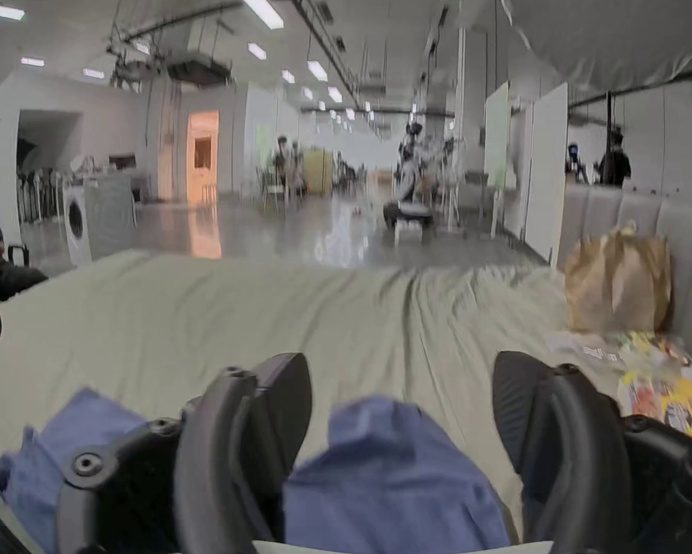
> So how far away from us is pixel column 205, row 114 in this picture?
1: 13.2 metres
2: 6.3 metres
3: 3.0 metres
2
> Which one is more in the foreground, pixel column 387, row 227 or pixel column 352, row 63?
1: pixel column 352, row 63
2: pixel column 387, row 227
2
> the depth at pixel column 485, row 234?
1: 6.1 metres
2: 3.7 metres
2
> Could you check which is nearer to the camera, pixel column 372, row 147 or pixel column 392, row 9?
1: pixel column 392, row 9
2: pixel column 372, row 147
1
> Estimate the distance from the camera to pixel column 201, row 191.
1: 1.9 metres
2: 6.8 metres
3: 1.0 metres
4: 3.6 metres
2
> dist pixel column 372, row 147 to pixel column 205, row 114?
1: 4.5 metres
2: 0.9 metres
3: 1.5 metres
4: 2.6 metres
1
> Any idea how far pixel column 201, row 191 is from pixel column 387, row 227?
1: 3.4 metres
2: 5.2 metres
2
